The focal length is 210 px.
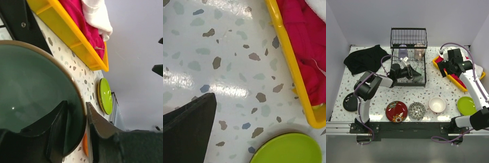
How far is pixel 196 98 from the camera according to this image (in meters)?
0.355

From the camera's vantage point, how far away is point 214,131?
37.7cm

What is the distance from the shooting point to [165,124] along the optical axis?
0.094 meters

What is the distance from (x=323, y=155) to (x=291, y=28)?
29.9 centimetres

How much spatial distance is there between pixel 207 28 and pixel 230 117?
153mm

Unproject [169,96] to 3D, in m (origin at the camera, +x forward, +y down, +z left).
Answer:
(0.346, 0.022, 0.114)

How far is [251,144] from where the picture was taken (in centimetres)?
39.9

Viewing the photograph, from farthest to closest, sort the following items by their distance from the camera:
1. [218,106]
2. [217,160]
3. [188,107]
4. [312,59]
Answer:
1. [217,160]
2. [218,106]
3. [312,59]
4. [188,107]

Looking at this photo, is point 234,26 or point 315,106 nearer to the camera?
point 234,26

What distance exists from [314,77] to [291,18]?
106mm

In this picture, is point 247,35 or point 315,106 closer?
point 247,35

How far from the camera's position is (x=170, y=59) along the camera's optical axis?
1.086 ft

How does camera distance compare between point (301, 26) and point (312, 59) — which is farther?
point (312, 59)

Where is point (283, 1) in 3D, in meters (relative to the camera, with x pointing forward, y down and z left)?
(0.273, -0.107, -0.052)

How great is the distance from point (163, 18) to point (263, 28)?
0.147 m

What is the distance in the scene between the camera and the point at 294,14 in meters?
0.274

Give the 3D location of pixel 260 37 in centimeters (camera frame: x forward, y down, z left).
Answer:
(34.7, -7.2, -2.6)

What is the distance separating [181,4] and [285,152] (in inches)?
12.30

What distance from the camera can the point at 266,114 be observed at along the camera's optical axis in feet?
1.272

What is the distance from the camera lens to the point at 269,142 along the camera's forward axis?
375 mm

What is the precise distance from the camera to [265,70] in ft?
1.194

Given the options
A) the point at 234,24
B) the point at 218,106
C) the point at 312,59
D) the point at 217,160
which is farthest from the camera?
the point at 217,160

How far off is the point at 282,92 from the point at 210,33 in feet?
0.527
